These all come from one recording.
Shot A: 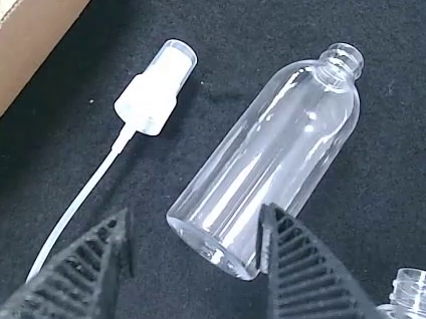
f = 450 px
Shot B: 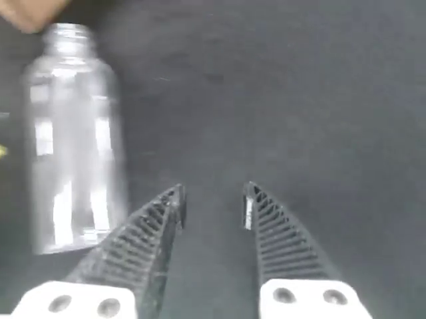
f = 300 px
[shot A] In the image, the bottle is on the right.
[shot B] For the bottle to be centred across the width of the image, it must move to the right.
